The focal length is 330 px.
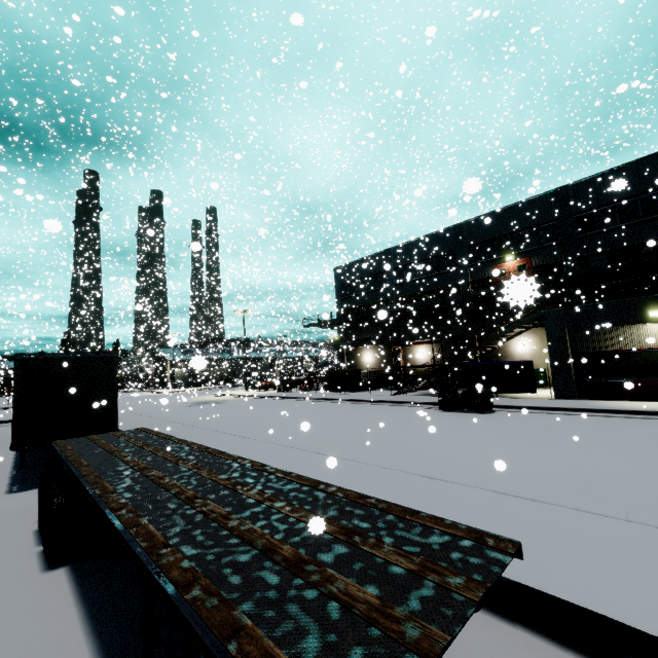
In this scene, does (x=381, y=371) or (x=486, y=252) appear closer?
(x=486, y=252)

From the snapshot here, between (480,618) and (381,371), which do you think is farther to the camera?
(381,371)

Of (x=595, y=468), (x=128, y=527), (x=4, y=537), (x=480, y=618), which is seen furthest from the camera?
(x=595, y=468)

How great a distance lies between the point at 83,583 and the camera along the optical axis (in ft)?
16.6

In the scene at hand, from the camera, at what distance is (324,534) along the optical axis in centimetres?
294

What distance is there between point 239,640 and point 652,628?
385 cm

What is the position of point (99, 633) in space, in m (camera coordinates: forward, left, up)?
(4.03, 2.82, -3.74)

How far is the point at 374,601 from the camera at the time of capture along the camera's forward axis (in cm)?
205

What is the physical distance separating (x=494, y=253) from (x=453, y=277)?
3.89m

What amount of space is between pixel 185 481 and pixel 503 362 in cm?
2007

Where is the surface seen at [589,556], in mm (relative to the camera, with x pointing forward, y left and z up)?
(4164, -3299, -2882)

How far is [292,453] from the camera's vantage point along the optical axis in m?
10.1

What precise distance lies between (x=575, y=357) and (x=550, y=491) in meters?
14.0

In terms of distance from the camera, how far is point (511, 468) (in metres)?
8.34

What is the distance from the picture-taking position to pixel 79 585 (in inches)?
197

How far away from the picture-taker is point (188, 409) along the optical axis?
87.9 ft

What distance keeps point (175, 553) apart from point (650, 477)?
9.57m

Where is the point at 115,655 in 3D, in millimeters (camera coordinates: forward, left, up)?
(3697, 2397, -3668)

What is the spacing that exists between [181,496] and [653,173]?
31.4 meters

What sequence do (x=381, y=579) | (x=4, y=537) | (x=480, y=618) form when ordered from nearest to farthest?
(x=381, y=579) < (x=480, y=618) < (x=4, y=537)

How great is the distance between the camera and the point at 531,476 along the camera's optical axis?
7719 millimetres

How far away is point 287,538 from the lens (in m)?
2.91
